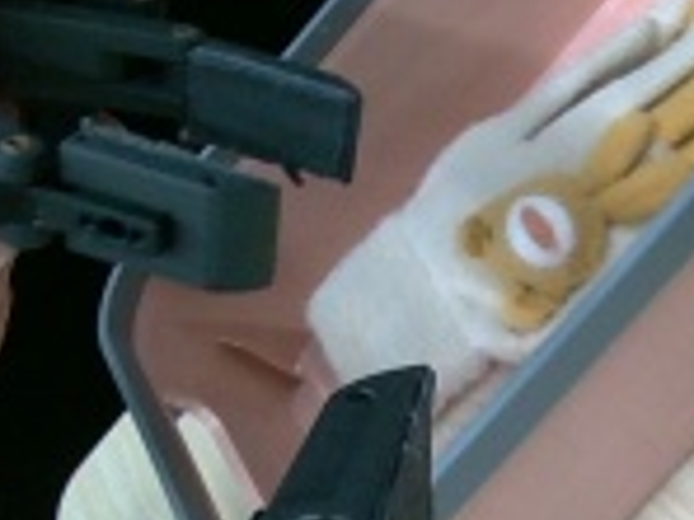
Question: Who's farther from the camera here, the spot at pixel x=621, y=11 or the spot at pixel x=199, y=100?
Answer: The spot at pixel x=621, y=11

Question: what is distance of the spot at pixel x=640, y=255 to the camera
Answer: 22.7 centimetres

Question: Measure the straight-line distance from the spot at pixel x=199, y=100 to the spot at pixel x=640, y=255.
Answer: 10.9 centimetres

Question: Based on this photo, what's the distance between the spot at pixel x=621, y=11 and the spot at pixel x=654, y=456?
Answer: 20.3 centimetres

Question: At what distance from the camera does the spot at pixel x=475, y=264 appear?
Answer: 32.5 centimetres

